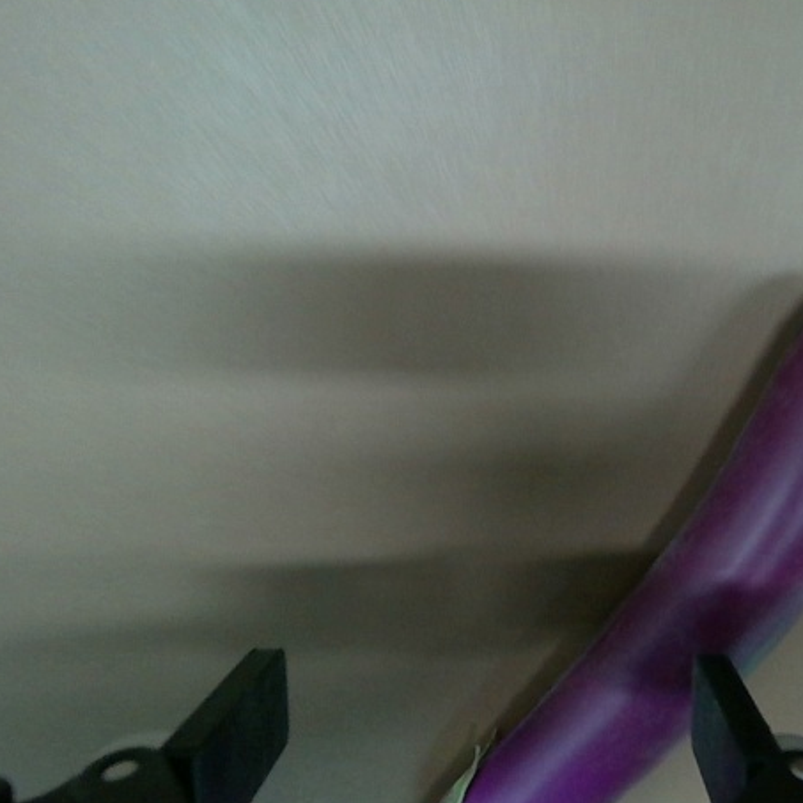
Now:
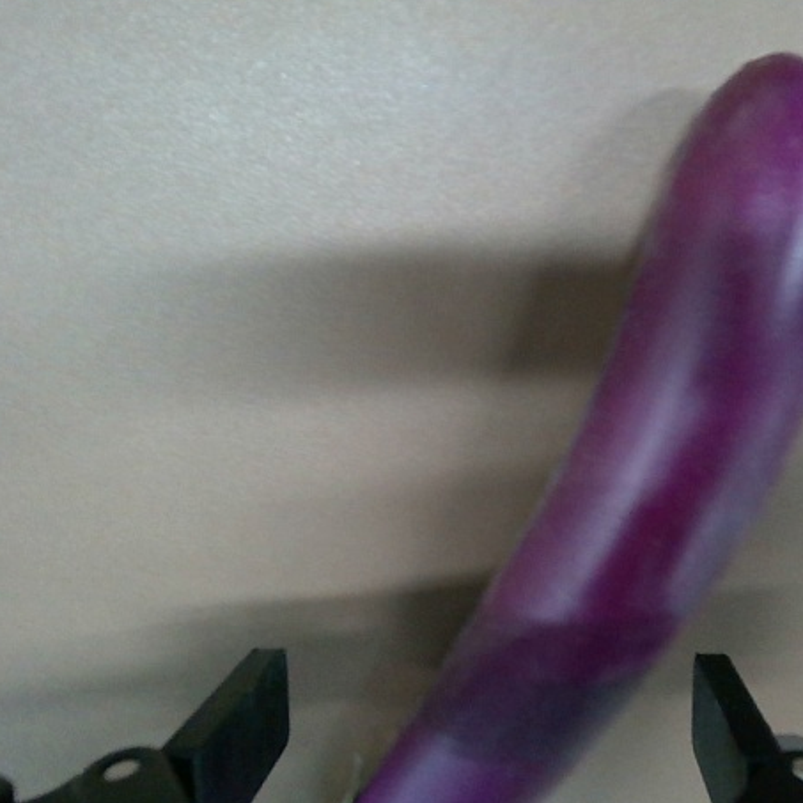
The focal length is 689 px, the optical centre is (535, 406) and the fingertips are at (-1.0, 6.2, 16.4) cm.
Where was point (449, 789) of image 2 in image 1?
[550, 782]
